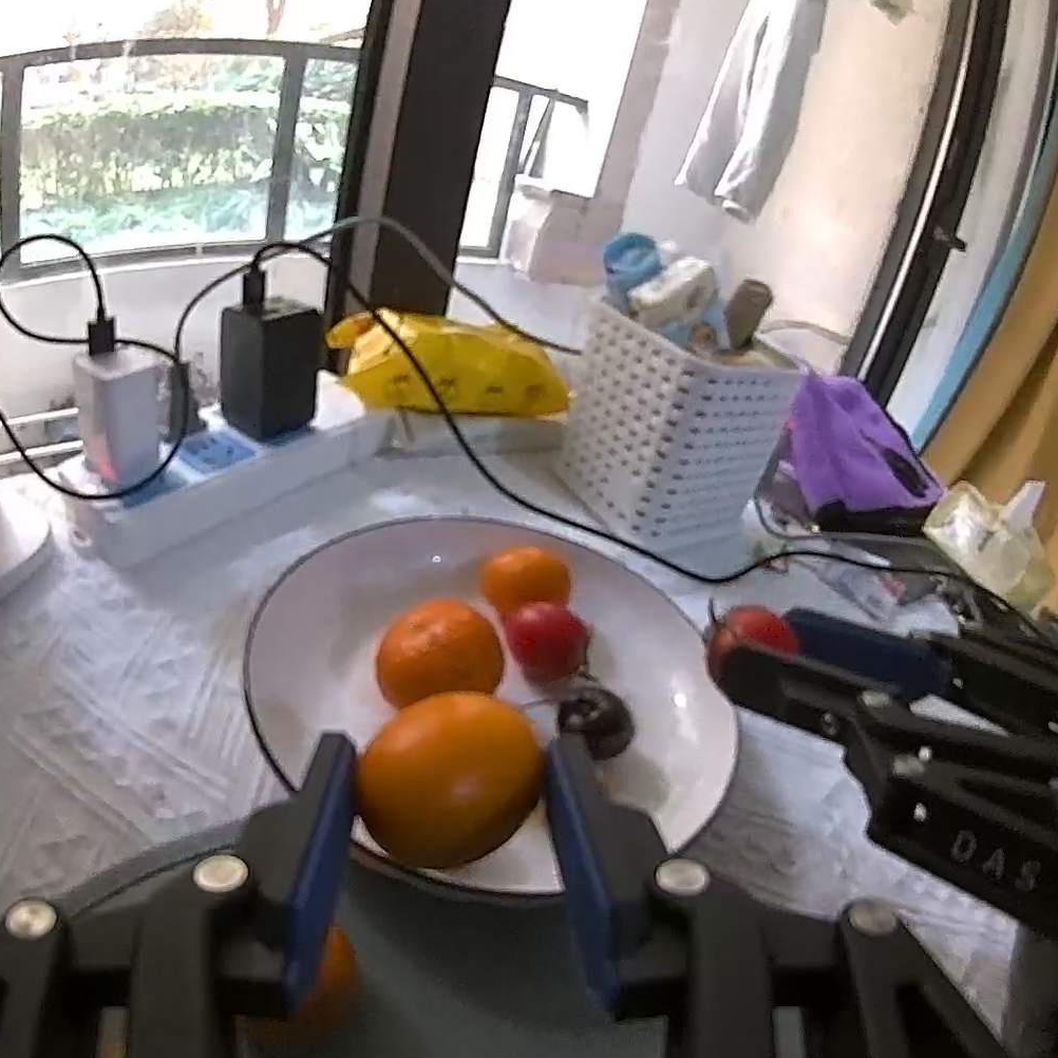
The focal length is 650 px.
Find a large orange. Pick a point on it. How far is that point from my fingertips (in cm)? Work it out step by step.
Where the fingertips would meet: pixel (444, 764), depth ≈ 13.1 cm
Large orange: pixel (448, 781), depth ≈ 10.6 cm
Ahead = object depth − fingertip depth = 10.6 − 13.1 = -2.5 cm
Right of the fingertips ≈ 0.1 cm
Down from the fingertips ≈ -0.3 cm
Total distance = √(ahead² + right² + down²) = √((-2.5)² + 0.1² + (-0.3)²) = 2.5 cm
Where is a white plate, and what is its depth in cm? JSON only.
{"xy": [324, 615], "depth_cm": 24.5}
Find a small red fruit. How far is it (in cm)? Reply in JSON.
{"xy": [753, 624], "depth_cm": 17.0}
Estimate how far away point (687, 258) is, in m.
0.282
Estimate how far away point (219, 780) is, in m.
0.202
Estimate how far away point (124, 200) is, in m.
1.309
